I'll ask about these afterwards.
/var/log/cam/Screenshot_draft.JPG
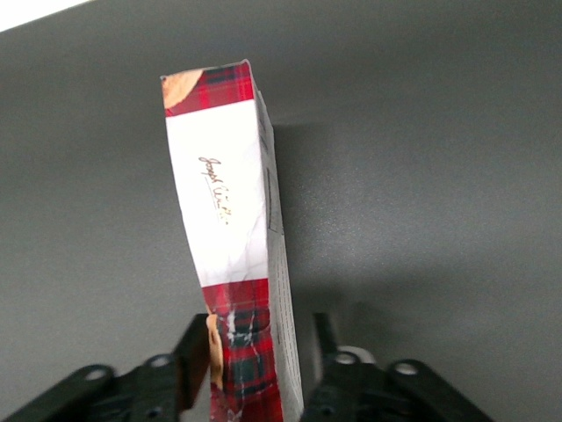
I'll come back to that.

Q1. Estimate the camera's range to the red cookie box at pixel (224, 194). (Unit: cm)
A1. around 14.1 cm

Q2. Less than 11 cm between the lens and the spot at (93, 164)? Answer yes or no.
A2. no

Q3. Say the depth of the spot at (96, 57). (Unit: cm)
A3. around 25.6 cm

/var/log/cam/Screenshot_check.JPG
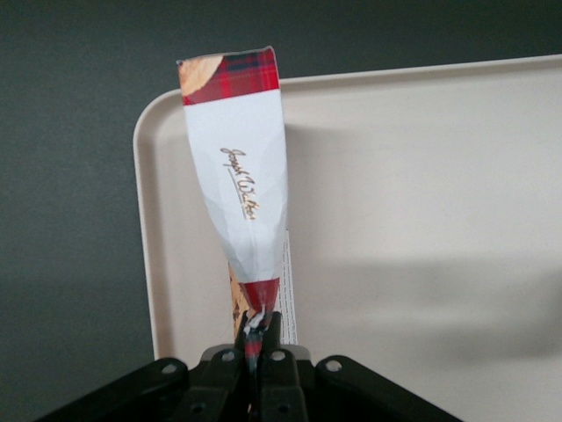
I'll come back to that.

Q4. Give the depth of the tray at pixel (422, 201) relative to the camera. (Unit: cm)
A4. around 22.8 cm

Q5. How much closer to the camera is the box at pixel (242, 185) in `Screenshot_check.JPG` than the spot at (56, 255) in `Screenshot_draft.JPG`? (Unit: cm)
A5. 12.2 cm

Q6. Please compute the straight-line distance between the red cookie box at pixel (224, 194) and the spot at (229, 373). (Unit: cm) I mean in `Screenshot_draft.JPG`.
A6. around 7.0 cm

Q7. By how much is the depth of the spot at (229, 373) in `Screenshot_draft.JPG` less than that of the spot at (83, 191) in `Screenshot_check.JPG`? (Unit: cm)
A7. 9.7 cm

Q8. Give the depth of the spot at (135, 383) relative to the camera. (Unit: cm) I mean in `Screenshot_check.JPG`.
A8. around 10.1 cm

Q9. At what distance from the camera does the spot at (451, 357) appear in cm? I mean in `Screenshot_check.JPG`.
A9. around 22.7 cm

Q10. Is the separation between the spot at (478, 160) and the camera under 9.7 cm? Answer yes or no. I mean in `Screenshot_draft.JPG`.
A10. no

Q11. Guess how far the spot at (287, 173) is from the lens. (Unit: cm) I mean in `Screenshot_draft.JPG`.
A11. around 22.6 cm

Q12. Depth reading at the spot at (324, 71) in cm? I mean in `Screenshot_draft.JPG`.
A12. around 22.9 cm

